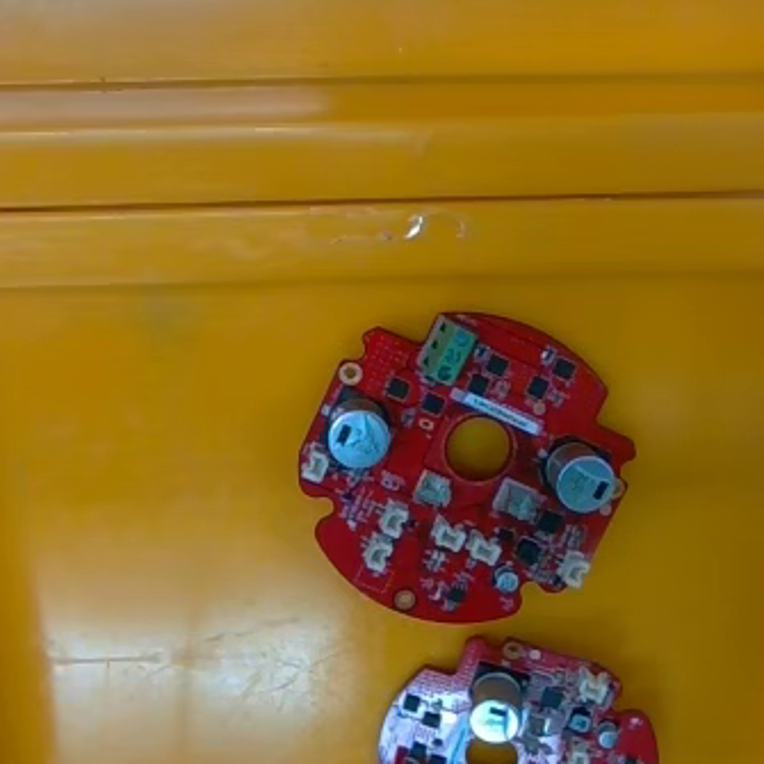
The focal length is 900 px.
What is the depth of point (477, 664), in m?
0.284
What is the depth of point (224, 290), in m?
0.245
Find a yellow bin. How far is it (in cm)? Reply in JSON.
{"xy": [717, 64], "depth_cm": 22.9}
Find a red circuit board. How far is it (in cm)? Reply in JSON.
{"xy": [413, 532], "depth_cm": 25.8}
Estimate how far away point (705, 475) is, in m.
0.271
